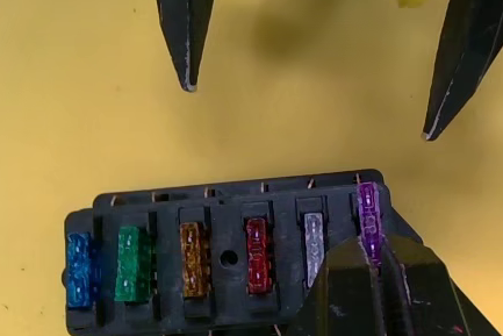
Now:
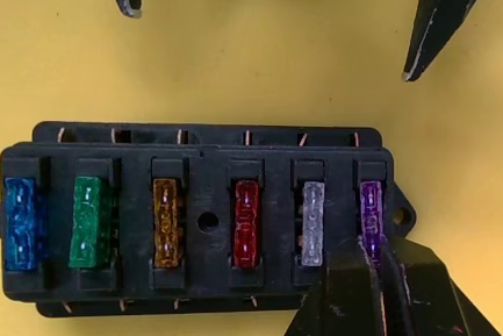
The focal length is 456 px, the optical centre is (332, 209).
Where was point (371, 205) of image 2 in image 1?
moved
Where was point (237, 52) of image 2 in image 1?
[275, 119]
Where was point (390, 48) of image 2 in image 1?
[407, 112]
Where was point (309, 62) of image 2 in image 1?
[337, 126]
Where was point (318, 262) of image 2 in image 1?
hidden
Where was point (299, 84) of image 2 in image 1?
[328, 145]
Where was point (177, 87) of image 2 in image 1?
[223, 150]
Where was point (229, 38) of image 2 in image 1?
[267, 108]
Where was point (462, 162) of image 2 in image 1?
[474, 209]
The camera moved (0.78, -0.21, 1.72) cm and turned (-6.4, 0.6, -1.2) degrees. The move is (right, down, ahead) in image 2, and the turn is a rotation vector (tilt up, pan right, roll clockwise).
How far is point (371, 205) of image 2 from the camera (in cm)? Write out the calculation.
In image 1: it moved, so can't triangulate
Estimated depth ≈ 11.3 cm
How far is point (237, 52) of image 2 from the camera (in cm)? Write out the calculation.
In image 1: (275, 119)
Lens distortion: small
Corrected for the turn = (275, 119) rotated by (6.4, -0.6, 1.2) degrees = (271, 63)
Disparity in x = 271 - 237 = 34 px
Pixels from centre = 271 - 332 = -61 px
Depth = (focal length × move right - pixels from centre × move ahead) / disparity = (456 × 0.78 - (-61) × 1.72) / 34 = (355.68 - (-104.92)) / 34 = 460.6 / 34 = 13.5 cm
